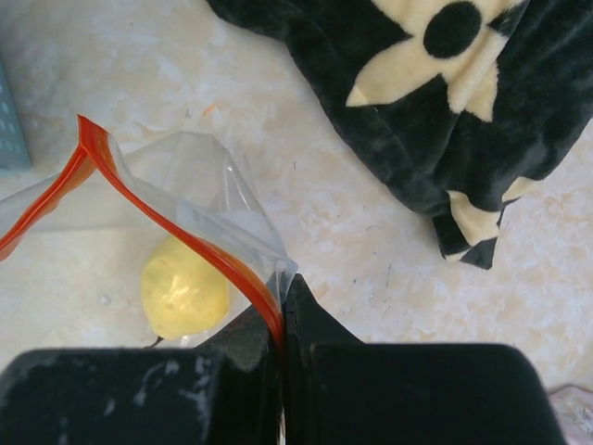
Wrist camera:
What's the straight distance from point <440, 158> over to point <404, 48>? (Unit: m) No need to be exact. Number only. 0.09
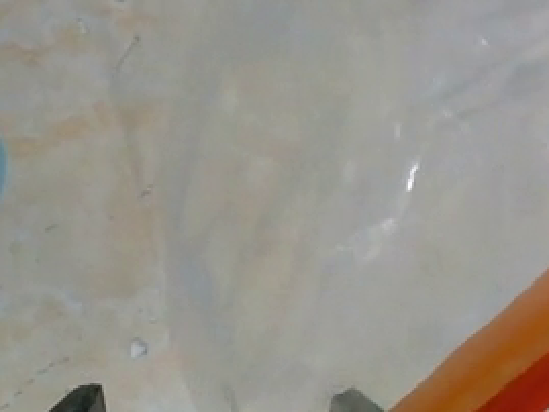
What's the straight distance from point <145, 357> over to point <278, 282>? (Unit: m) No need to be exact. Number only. 0.08
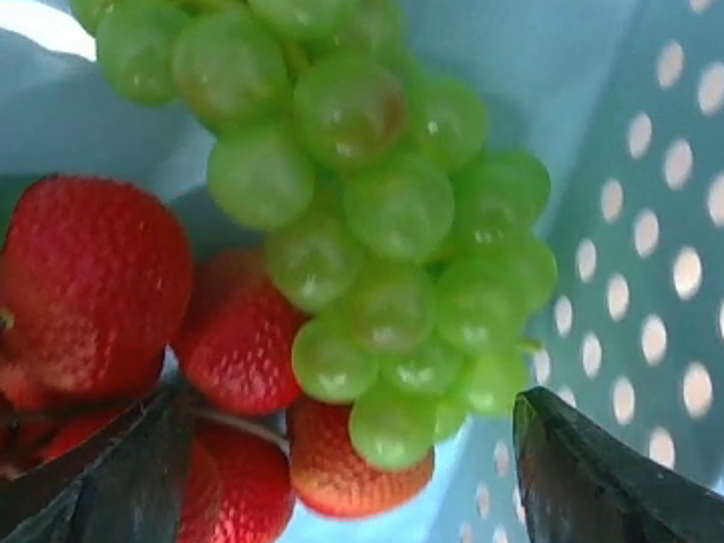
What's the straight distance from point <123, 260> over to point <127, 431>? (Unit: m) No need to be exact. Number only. 0.03
